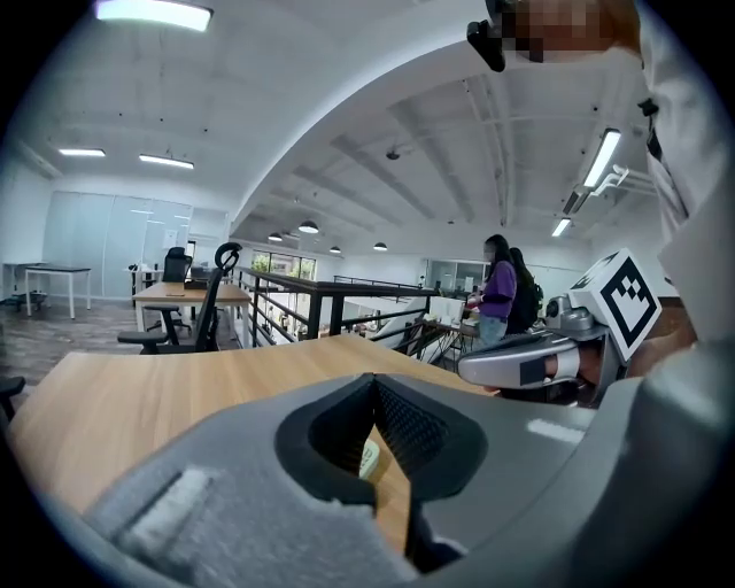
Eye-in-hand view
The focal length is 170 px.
Prompt: Is the surface at x=268, y=182 further back in the scene than the surface at x=479, y=194? Yes or no?
Response: no

Prompt: Depth to the surface at x=256, y=142, please.
Response: The surface at x=256, y=142 has a depth from the camera of 2.43m.

Prompt: Depth-wise, which is further back, the surface at x=527, y=242 or the surface at x=287, y=168?
Response: Of the surface at x=527, y=242 and the surface at x=287, y=168, the camera is farther from the surface at x=527, y=242.

Prompt: Who's closer to the camera, the surface at x=456, y=180 or the surface at x=497, y=312?
Response: Of the surface at x=497, y=312 and the surface at x=456, y=180, the one nearer the lens is the surface at x=497, y=312.

